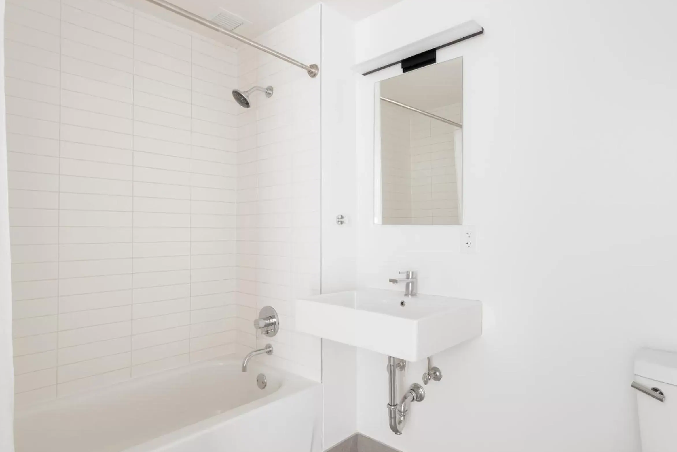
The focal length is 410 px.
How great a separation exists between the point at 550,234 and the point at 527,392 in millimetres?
658

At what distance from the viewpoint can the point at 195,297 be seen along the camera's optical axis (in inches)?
98.4

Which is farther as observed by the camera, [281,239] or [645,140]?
[281,239]

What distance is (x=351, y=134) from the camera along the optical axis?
2.33 metres

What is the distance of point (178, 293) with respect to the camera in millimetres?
2433

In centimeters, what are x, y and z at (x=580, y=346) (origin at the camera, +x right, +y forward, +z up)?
(93, 153, -46)

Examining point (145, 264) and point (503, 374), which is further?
point (145, 264)

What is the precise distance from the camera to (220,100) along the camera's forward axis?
8.67 ft

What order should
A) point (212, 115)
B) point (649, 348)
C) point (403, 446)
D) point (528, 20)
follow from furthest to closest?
point (212, 115) → point (403, 446) → point (528, 20) → point (649, 348)

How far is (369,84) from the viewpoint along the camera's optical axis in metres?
2.31

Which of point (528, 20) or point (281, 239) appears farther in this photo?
point (281, 239)

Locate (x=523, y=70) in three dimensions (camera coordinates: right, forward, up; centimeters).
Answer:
(78, 171, 66)

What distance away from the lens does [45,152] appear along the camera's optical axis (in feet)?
6.45

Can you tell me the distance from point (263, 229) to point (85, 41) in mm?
1331

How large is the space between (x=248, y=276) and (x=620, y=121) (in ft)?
6.83

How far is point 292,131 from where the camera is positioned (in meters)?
2.29

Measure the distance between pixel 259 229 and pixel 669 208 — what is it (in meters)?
1.99

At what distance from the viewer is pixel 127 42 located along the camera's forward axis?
88.1 inches

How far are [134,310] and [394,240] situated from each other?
148cm

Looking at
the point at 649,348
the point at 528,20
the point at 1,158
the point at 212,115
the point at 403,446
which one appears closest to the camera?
the point at 1,158

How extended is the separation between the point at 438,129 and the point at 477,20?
51 centimetres

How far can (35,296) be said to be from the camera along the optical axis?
75.8 inches

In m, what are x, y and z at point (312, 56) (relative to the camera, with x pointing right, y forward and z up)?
(-0.14, 2.20, 0.91)
